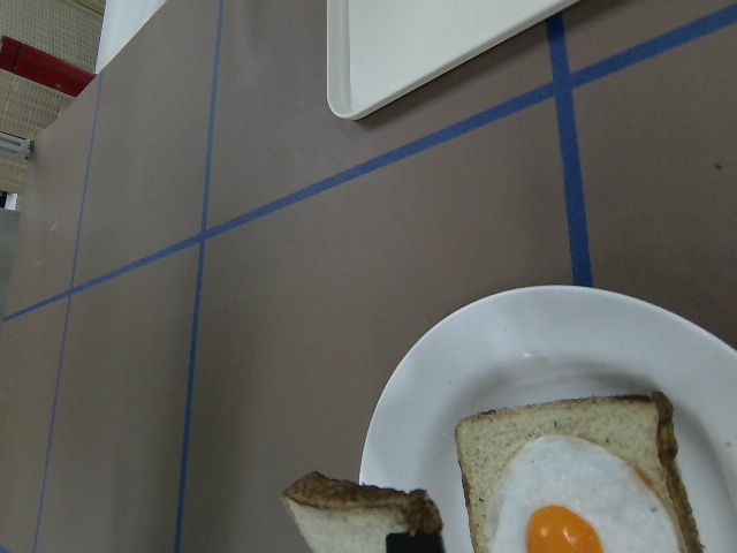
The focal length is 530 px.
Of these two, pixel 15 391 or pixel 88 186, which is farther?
pixel 15 391

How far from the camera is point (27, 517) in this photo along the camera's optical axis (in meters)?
0.804

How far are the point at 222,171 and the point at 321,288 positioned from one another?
0.740 ft

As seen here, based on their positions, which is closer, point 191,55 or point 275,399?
point 275,399

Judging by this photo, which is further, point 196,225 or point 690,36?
point 196,225

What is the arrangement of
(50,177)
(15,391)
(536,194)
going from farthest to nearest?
(50,177) → (15,391) → (536,194)

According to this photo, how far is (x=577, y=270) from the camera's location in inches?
11.20

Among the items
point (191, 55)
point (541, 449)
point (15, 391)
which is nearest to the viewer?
point (541, 449)

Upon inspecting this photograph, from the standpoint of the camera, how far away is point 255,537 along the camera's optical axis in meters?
0.427

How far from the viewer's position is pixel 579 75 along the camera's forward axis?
303 millimetres

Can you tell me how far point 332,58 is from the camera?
0.449 m

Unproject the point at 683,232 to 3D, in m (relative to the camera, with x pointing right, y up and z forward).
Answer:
(0.149, 0.020, 0.252)

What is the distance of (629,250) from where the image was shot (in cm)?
26.8

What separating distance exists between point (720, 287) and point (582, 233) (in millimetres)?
70

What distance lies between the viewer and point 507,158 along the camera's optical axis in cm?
32.7

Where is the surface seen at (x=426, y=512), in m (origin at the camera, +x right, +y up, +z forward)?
(0.016, -0.067, 0.150)

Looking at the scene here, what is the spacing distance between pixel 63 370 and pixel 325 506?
0.792 meters

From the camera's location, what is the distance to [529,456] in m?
0.255

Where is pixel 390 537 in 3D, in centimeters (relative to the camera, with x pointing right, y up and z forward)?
(0.6, -7.2, 14.6)

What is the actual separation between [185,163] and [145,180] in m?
0.113

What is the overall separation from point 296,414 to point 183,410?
0.179 meters

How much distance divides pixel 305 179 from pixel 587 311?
29.1 cm

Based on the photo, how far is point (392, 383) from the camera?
0.312 meters
